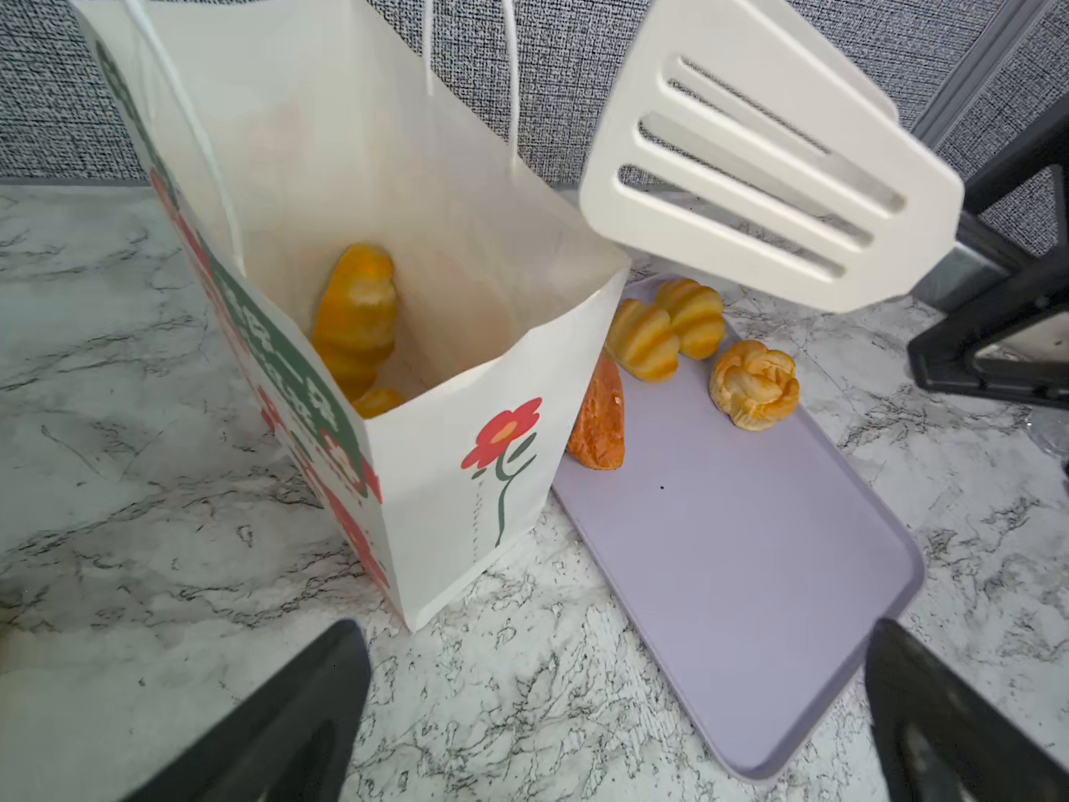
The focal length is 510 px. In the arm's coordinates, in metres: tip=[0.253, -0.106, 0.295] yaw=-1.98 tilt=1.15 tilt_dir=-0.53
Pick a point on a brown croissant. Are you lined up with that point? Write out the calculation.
Brown croissant: at (598, 419)
Spot straight below the gripper: (484, 750)
Offset right in the picture ≈ 0.063 m
Offset up in the picture ≈ 0.209 m
Picture right, in the arm's axes = (cos(yaw), sin(yaw)) = (cos(-1.98), sin(-1.98)) = (-0.398, -0.917)
Picture up, in the arm's axes = (-sin(yaw), cos(yaw)) = (0.917, -0.398)
Move = offset right × picture right + offset up × picture up = 0.063 × (-0.398, -0.917) + 0.209 × (0.917, -0.398) = (0.167, -0.141) m
Goal = tip + move = (0.253, -0.106) + (0.167, -0.141) = (0.420, -0.247) m
Distance to move = √(0.167² + (-0.141)²) = 0.219 m
Lined up (within 0.02 m)? 0.219 ≥ 0.02, so no
